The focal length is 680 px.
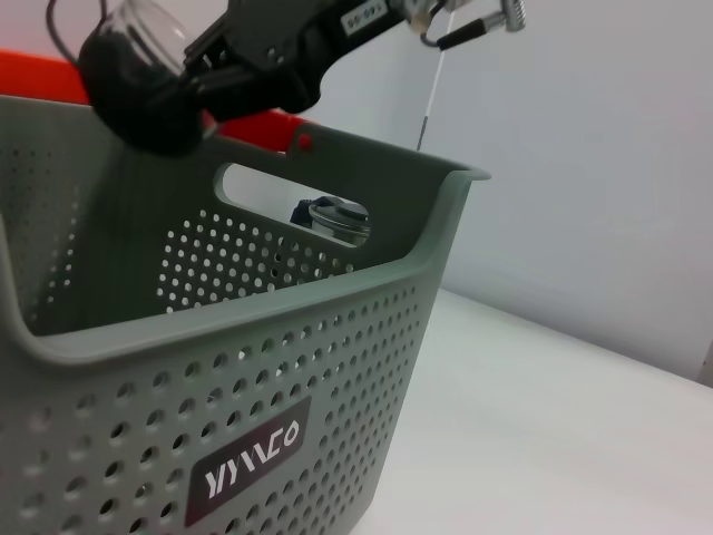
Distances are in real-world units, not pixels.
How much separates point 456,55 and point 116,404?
0.779 meters

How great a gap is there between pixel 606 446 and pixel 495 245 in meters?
0.377

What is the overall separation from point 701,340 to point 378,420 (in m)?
0.615

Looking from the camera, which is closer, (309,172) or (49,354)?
(49,354)

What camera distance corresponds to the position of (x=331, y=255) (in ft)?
1.308

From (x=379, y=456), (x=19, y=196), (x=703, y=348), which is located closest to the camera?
(x=379, y=456)

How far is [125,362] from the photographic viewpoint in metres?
0.144

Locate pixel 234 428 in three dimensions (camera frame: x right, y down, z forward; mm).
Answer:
(-33, 45, 193)

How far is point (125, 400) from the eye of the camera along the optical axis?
0.153 meters

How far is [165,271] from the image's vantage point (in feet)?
1.470

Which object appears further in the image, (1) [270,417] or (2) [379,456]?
(2) [379,456]

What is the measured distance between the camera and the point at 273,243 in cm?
41.8

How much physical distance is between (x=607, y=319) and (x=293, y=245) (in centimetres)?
53.9

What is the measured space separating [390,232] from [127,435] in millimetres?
237

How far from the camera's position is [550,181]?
82.3 cm

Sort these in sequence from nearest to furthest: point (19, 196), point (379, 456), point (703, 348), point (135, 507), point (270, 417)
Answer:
point (135, 507) → point (270, 417) → point (379, 456) → point (19, 196) → point (703, 348)

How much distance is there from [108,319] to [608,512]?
341 mm

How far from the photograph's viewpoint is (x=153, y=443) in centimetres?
16.6

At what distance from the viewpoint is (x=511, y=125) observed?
833 millimetres

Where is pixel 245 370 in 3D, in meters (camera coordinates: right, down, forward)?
(-0.029, 0.028, 0.189)

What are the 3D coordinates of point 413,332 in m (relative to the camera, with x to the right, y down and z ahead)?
(0.030, 0.029, 0.316)

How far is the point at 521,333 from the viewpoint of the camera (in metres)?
0.766
